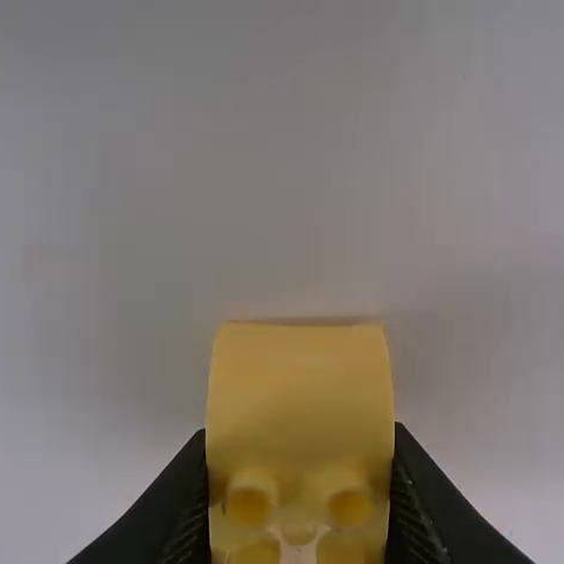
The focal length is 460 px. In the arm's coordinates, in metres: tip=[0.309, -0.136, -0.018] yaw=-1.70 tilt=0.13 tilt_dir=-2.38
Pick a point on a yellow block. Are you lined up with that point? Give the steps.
Yellow block: at (300, 400)
Where the gripper would land: (299, 453)
Error right in the picture ≈ -0.001 m
Error up in the picture ≈ 0.024 m
Picture right, in the arm's axes = (cos(yaw), sin(yaw)) = (cos(-1.70), sin(-1.70)) = (-0.129, -0.992)
Picture up, in the arm's axes = (-sin(yaw), cos(yaw)) = (0.992, -0.129)
Move = error right × picture right + error up × picture up = -0.001 × (-0.129, -0.992) + 0.024 × (0.992, -0.129) = (0.024, -0.002) m
Goal = tip + move = (0.309, -0.136) + (0.024, -0.002) = (0.333, -0.138) m
Length of the move = √(0.024² + (-0.002)²) = 0.024 m
Lined up (within 0.02 m)? 0.024 ≥ 0.02, so no
